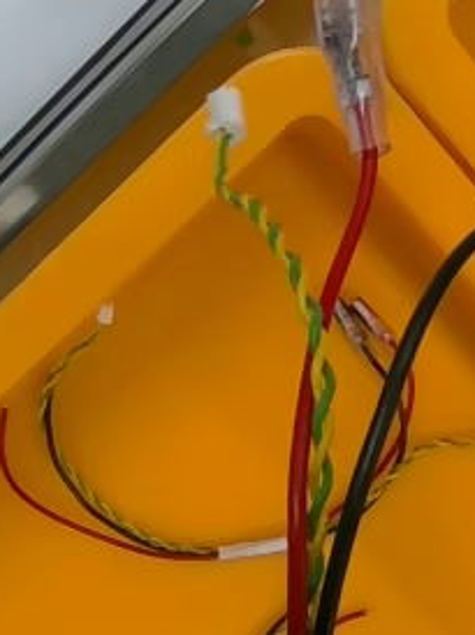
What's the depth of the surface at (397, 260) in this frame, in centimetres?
28.2 centimetres

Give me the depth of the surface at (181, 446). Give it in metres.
0.299 metres

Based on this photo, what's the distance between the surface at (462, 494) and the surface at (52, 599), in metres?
0.144 metres

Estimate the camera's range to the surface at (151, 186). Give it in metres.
0.217 metres

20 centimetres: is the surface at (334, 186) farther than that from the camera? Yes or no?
yes

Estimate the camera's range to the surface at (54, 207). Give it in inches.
11.1 inches

